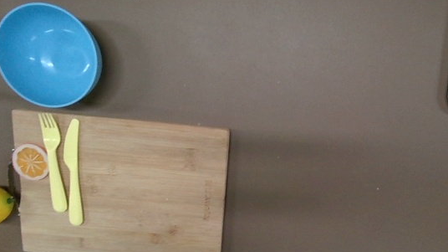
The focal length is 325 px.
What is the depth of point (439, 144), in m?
0.525
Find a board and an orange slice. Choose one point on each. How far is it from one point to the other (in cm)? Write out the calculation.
Board: pixel (136, 190), depth ≈ 51.5 cm
Orange slice: pixel (30, 161), depth ≈ 49.7 cm
Difference across the image ≈ 16.5 cm
Depth difference = 51.5 - 49.7 = 1.8 cm
Straight-line distance = sqrt(difference across the image^2 + depth difference^2) = sqrt(16.5^2 + 1.8^2) = 16.6 cm
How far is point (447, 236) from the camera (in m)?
0.562
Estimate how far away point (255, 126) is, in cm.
51.1
